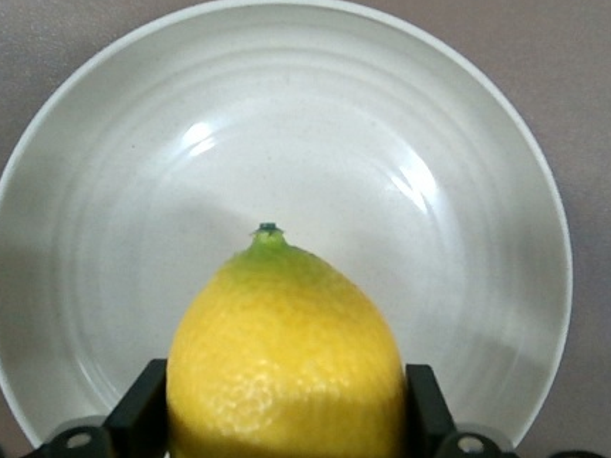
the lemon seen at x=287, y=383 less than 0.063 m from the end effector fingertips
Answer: Yes.
